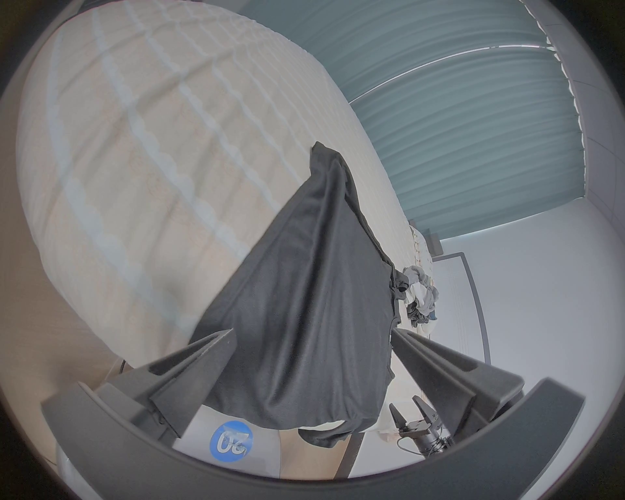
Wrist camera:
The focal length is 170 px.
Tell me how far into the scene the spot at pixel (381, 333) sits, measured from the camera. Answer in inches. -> 13.9 inches
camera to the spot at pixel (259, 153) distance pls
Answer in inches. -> 7.6 inches
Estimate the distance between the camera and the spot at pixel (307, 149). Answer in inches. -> 11.3 inches
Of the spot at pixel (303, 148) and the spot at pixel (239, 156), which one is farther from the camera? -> the spot at pixel (303, 148)
